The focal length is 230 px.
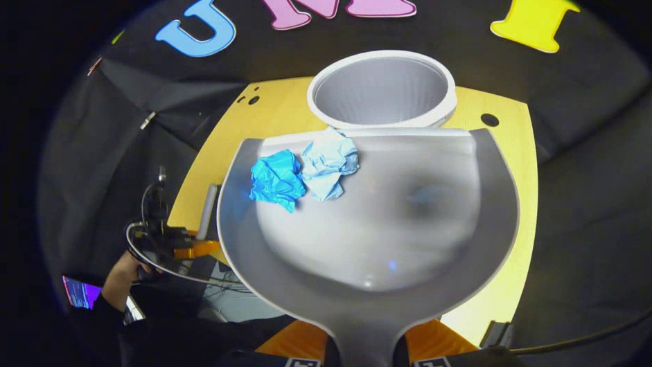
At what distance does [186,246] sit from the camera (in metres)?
0.295

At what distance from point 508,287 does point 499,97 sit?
1.729ft

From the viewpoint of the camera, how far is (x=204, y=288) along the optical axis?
1.325 metres

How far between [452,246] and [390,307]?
0.204ft

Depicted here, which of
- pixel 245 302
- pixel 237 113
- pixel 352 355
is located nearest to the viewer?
pixel 352 355

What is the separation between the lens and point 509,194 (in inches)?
4.10

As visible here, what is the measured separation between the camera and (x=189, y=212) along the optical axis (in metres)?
0.587

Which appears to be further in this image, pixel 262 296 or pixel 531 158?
pixel 531 158

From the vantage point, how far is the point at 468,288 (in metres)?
0.087

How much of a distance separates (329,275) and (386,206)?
68 millimetres

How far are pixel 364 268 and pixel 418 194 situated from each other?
0.231ft

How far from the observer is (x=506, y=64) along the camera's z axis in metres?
0.289

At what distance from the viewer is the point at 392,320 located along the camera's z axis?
0.296 feet

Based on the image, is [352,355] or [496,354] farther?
[352,355]

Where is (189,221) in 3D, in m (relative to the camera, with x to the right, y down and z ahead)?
(-0.421, 0.114, 0.571)

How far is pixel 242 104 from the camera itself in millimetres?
737

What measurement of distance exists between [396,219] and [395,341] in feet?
0.304

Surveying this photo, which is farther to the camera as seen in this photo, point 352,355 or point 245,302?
point 245,302

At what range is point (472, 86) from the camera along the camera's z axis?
17.17 inches

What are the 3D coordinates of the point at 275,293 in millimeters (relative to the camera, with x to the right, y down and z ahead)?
(-32, 70, 110)

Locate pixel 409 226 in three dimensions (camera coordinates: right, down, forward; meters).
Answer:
(0.056, 0.033, 0.140)

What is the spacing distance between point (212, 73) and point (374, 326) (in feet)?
2.923

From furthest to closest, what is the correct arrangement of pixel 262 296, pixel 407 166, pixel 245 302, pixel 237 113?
pixel 245 302 > pixel 237 113 > pixel 407 166 > pixel 262 296
